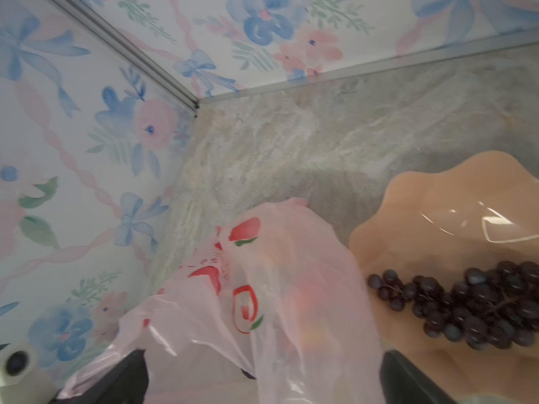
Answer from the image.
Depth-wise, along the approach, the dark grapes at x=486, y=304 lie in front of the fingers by 0.145 m.
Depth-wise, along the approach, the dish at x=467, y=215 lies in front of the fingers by 0.233 m.
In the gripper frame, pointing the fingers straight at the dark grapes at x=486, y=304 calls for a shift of 0.237 m right and 0.108 m down.
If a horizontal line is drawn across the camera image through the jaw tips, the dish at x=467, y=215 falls above it.
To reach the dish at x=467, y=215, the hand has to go right.
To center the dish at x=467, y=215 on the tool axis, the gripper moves 0.258 m right and 0.049 m down.
